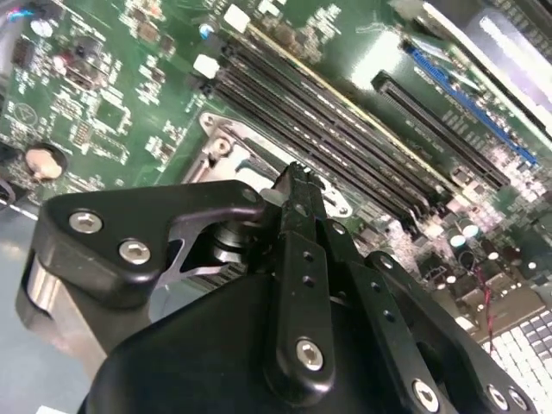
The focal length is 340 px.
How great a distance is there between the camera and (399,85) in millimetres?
159

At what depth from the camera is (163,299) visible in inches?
9.12

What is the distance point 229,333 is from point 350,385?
2.6cm

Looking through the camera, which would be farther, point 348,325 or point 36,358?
point 36,358

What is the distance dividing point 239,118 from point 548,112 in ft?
0.423

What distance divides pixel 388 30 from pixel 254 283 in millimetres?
132

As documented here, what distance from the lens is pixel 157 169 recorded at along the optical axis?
0.200 meters

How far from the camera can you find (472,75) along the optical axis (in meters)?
0.096

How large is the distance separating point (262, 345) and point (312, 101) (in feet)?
0.425

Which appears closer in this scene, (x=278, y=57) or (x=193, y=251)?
(x=193, y=251)

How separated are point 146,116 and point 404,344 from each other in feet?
0.541

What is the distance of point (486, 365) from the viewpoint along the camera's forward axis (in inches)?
3.33

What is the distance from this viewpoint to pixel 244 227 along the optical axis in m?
0.108

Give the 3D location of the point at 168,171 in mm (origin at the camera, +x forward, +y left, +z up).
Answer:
(200, 62, 20)

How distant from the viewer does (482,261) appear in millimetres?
221

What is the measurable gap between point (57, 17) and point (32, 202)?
11.9cm

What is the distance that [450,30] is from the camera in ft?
0.299

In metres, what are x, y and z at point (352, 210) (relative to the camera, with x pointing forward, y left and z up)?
(0.206, -0.047, -0.003)

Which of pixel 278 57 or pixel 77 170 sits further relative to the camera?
pixel 77 170

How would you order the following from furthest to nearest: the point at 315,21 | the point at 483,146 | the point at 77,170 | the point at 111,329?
1. the point at 77,170
2. the point at 483,146
3. the point at 315,21
4. the point at 111,329

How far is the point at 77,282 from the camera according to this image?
6.7 cm

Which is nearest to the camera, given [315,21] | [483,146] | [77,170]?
[315,21]

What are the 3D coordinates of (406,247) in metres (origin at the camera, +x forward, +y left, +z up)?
(0.220, -0.085, -0.027)
